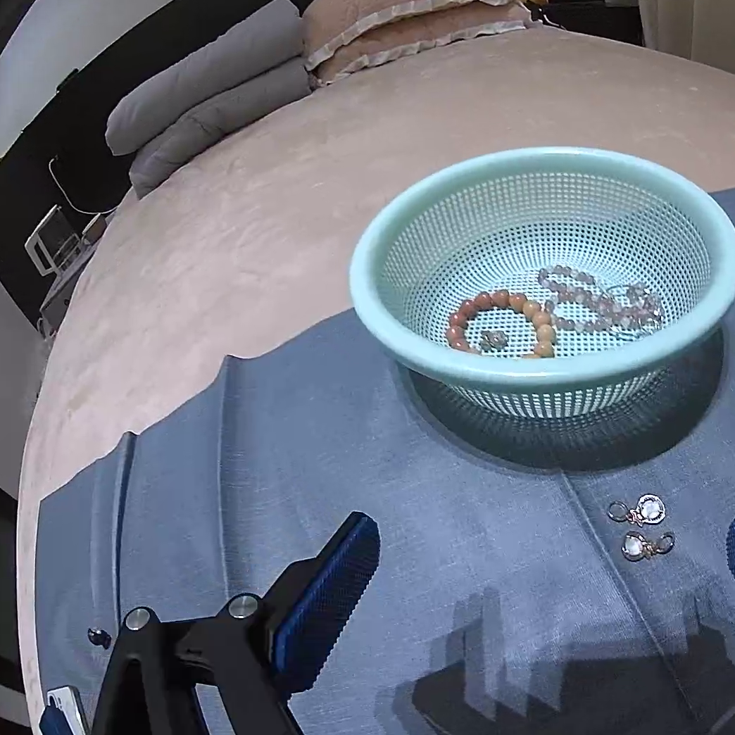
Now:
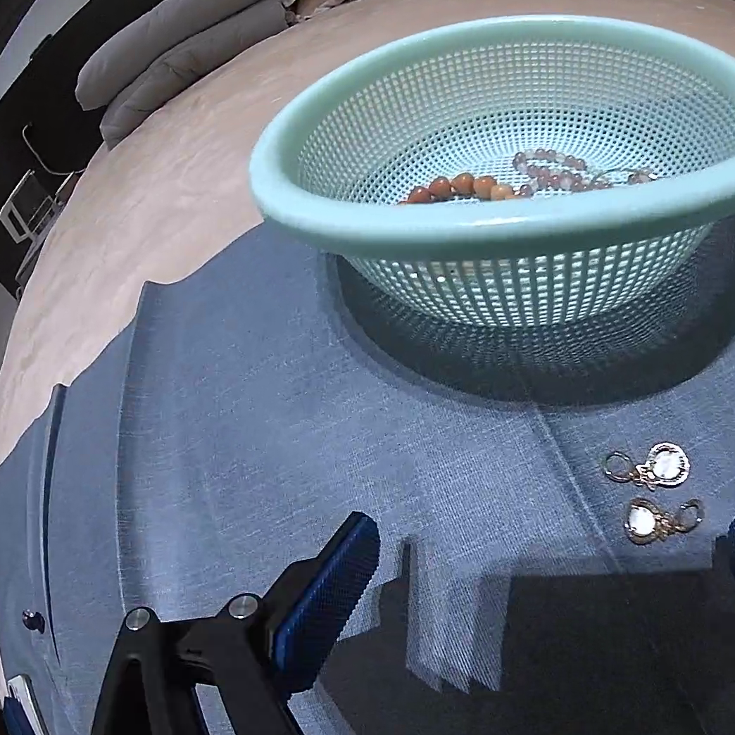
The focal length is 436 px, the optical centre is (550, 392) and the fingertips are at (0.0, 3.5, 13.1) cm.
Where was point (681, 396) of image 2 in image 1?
[662, 462]
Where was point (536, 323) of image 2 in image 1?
[561, 416]
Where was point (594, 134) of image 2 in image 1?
[600, 249]
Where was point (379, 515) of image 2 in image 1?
[454, 546]
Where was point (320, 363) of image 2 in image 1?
[402, 439]
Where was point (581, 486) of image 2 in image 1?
[594, 525]
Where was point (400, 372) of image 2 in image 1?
[464, 447]
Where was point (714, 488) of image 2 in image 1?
[683, 524]
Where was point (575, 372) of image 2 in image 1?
[588, 447]
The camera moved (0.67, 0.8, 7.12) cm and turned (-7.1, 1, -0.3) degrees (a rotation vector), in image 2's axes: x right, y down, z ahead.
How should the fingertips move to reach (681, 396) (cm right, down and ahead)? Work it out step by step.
In image 1: (662, 462)
Lens distortion: small
With the camera's turn undone = (662, 462) rotated by (7.1, -1, 0.3) degrees = (652, 408)
Shift in x = 652 − 681 = -29 px
Pixels from centre = 652 − 550 = 102 px
Depth = (focal length × move right − pixels from centre × move ahead) / shift = (436 × 0.67 − 102 × 7.12) / (-29) = (292.12 − 726.24) / (-29) = -434.12 / (-29) = 15.0 cm
Right of the camera ≈ 4.7 cm
Down from the camera ≈ 0.1 cm
Offset = (right, down, depth) − fingertips = (4.7, 0.1, 15.0) − (0.0, 3.5, 13.1) = (4.7, -3.4, 1.9) cm
Between the fingers? no
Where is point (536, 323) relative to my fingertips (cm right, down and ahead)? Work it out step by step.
In image 1: (561, 416)
Lens distortion: small
With the camera's turn undone = (561, 416) rotated by (7.1, -1, 0.3) degrees = (553, 362)
Shift in y = 362 − 323 = 39 px
Pixels from centre = 362 − 392 = -30 px
Depth = (focal length × move down − pixels from centre × move ahead) / shift = (436 × 0.8 − (-30) × 7.12) / 39 = (348.8 − (-213.6)) / 39 = 562.4 / 39 = 14.4 cm
Right of the camera = (x − centre x) × depth / focal length = (536 − 550) × 14.4 / 436 = -0.5 cm
Down from the camera = (y − centre y) × depth / focal length = (323 − 392) × 14.4 / 436 = -2.3 cm
Offset = (right, down, depth) − fingertips = (-0.5, -2.3, 14.4) − (0.0, 3.5, 13.1) = (-0.5, -5.8, 1.3) cm
Between the fingers? no
